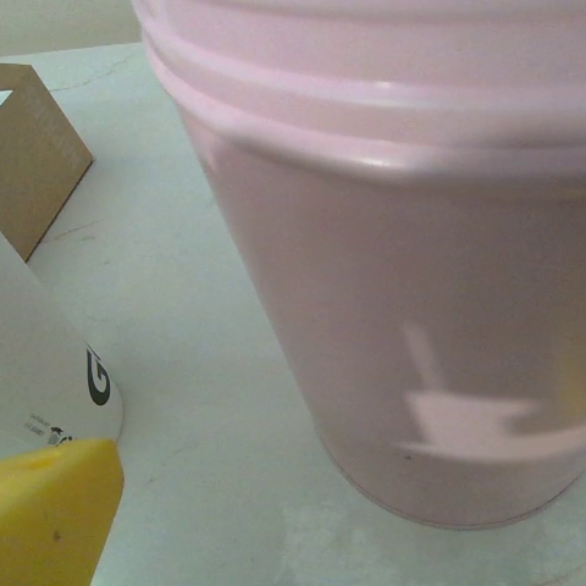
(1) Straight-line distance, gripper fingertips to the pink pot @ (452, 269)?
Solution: 0.056 metres
